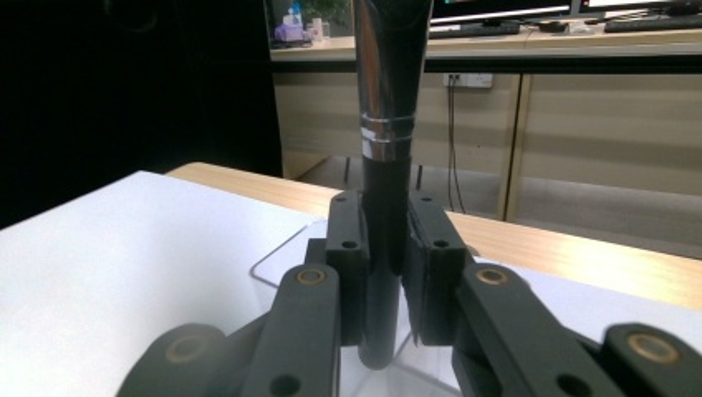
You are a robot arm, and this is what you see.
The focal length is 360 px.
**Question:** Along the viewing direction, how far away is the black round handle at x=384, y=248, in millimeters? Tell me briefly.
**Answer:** About 88 millimetres from the camera.

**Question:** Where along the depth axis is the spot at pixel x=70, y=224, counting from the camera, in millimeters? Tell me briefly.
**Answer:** About 473 millimetres from the camera.

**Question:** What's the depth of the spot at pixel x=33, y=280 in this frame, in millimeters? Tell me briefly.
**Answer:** About 371 millimetres from the camera.

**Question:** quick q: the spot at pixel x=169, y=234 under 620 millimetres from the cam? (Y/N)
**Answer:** Y

